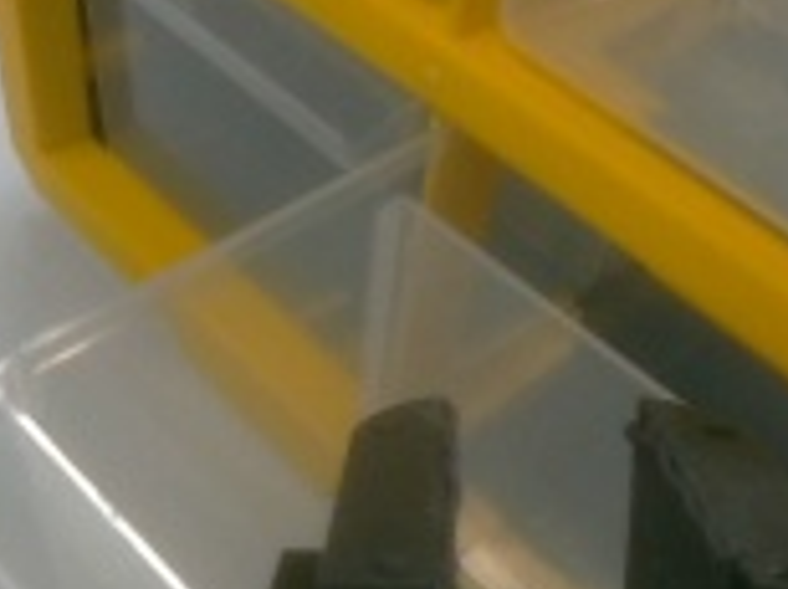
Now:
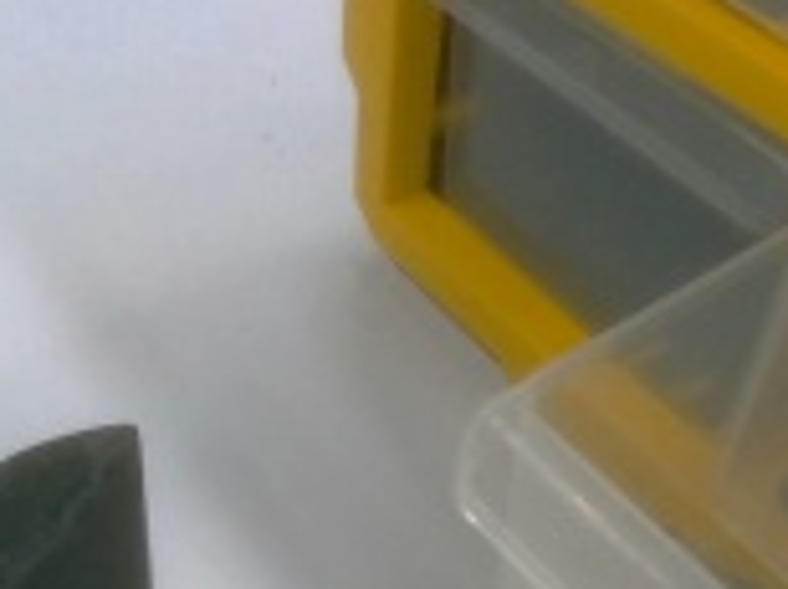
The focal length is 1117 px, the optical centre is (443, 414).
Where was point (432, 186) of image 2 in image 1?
[95, 134]
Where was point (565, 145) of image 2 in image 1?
[202, 84]
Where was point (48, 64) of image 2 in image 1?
out of view
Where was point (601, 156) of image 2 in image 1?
[235, 94]
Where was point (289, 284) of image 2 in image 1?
out of view
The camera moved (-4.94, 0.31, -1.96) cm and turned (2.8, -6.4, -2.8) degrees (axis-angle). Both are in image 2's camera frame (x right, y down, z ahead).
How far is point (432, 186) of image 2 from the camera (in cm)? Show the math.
Match in image 1: (95, 134)
Lens distortion: small
Without the rotation = (95, 134) rotated by (-2.8, 6.4, 2.8) degrees = (243, 185)
Shift in x = 243 - 432 = -189 px
Pixels from centre = 243 - 443 = -200 px
Depth = (focal length · move right - pixels from centre · move ahead) / shift = (1117 · (-4.94) - (-200) · (-1.96)) / (-189) = (-5517.98 - 392) / (-189) = -5909.98 / (-189) = 31.3 cm
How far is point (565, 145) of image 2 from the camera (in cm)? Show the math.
Match in image 1: (202, 84)
Lens distortion: small
Without the rotation = (202, 84) rotated by (-2.8, 6.4, 2.8) degrees = (347, 140)
Shift in x = 347 - 565 = -218 px
Pixels from centre = 347 - 443 = -96 px
Depth = (focal length · move right - pixels from centre · move ahead) / shift = (1117 · (-4.94) - (-96) · (-1.96)) / (-218) = (-5517.98 - 188.16) / (-218) = -5706.14 / (-218) = 26.2 cm
